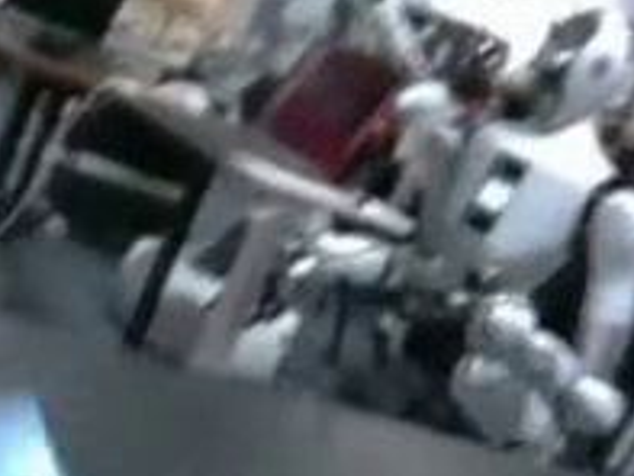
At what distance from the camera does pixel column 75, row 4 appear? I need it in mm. ~3374 mm
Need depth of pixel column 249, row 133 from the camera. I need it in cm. ~205.8 cm
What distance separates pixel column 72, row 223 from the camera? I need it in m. ~4.015 m
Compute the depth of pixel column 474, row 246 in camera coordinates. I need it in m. ~2.142 m
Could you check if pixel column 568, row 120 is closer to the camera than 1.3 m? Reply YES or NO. NO
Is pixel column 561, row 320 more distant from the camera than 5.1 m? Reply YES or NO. NO
